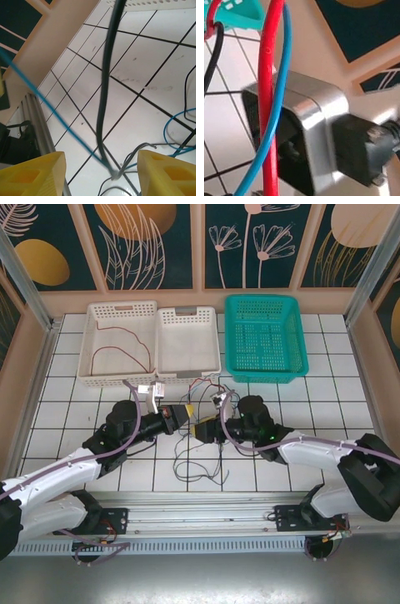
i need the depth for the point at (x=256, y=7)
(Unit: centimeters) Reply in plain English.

The distance between the lens and the point at (x=256, y=7) is 47.5 cm.

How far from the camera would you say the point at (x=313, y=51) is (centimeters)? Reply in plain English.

From the viewpoint of this photo, the point at (x=313, y=51) is 76.4 cm away.

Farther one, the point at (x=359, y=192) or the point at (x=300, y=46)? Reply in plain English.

Of the point at (x=359, y=192) and the point at (x=300, y=46), the one sitting further away is the point at (x=300, y=46).

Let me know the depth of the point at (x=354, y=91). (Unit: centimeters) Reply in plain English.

In this image, the depth of the point at (x=354, y=91) is roughly 74.1 cm.

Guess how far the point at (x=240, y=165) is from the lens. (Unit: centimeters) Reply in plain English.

The picture puts the point at (x=240, y=165) at a depth of 47.3 cm.

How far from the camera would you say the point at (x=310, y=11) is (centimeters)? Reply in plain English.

The distance from the camera to the point at (x=310, y=11) is 76.0 cm.

